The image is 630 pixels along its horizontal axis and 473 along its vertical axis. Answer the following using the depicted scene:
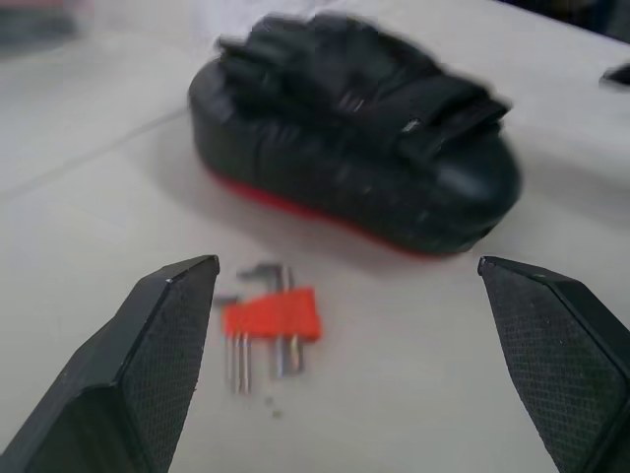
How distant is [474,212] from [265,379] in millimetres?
135

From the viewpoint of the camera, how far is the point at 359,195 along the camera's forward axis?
0.209 meters

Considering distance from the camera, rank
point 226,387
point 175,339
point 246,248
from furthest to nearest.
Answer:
point 246,248 → point 226,387 → point 175,339

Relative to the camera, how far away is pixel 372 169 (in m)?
0.200

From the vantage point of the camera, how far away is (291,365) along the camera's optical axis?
18.1cm

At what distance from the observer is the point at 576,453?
6.5 cm

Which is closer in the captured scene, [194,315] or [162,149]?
[194,315]

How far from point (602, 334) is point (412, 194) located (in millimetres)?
145

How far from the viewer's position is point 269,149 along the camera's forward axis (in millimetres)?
211

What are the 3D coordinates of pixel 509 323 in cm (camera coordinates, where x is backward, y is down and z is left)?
(-8.7, 1.9, -4.4)

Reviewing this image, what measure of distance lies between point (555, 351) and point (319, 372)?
12.5cm

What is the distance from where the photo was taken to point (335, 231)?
243 millimetres

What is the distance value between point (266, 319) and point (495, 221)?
136mm

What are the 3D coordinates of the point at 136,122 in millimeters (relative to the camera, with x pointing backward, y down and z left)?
(-285, -86, 132)

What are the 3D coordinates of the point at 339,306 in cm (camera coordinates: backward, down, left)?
(-20.6, 3.6, -1.3)

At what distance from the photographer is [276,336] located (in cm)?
18.8

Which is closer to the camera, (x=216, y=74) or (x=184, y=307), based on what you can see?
(x=184, y=307)

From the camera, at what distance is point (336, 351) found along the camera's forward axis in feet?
0.619

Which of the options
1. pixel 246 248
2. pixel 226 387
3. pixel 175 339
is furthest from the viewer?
pixel 246 248

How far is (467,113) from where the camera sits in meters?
0.213

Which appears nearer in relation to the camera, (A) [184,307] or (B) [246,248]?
(A) [184,307]

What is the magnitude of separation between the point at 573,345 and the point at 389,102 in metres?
0.164

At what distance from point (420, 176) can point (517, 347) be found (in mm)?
126
